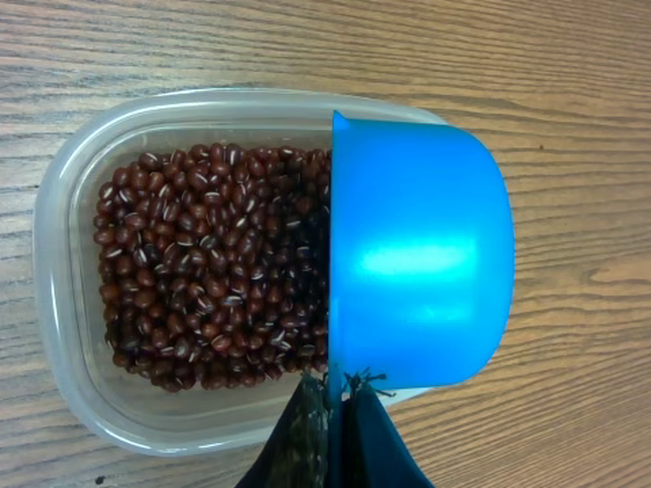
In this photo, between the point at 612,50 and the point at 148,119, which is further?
the point at 612,50

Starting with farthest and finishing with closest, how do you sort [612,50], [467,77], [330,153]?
[612,50], [467,77], [330,153]

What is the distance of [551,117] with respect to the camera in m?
0.289

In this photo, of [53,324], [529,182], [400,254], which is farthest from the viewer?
[529,182]

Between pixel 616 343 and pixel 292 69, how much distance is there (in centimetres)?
31.4

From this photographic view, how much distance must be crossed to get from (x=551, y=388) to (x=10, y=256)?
32.9 centimetres

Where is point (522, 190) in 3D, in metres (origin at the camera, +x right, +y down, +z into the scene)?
(0.130, -0.035, 0.283)

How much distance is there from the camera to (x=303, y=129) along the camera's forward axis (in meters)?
0.163

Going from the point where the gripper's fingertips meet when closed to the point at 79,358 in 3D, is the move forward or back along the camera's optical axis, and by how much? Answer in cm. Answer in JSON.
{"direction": "forward", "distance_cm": 3.5}

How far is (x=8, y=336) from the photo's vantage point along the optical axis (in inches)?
7.24

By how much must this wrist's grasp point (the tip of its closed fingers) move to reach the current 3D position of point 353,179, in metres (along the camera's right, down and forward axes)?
(0.003, -0.050, 0.012)

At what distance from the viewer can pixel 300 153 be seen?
0.181 metres

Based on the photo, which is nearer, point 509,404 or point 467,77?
point 467,77

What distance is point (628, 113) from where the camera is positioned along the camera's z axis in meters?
0.319

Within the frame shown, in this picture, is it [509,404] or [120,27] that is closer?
[120,27]

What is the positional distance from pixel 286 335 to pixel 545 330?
0.213m

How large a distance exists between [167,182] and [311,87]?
99 mm

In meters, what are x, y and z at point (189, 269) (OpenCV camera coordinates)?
(-0.048, 0.009, 0.158)

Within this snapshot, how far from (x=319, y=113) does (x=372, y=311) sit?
79 mm

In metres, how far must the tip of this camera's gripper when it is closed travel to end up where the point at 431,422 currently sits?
0.199

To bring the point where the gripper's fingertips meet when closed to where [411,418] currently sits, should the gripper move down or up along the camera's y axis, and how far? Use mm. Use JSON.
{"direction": "down", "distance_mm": 70}

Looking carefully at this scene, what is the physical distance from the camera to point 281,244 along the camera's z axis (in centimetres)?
17.3

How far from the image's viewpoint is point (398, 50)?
242 mm

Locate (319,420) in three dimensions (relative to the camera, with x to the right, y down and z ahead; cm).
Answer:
(-0.1, 2.9, 7.2)

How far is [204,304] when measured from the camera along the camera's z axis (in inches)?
6.26

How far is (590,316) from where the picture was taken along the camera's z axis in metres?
0.317

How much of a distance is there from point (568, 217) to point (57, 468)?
328 millimetres
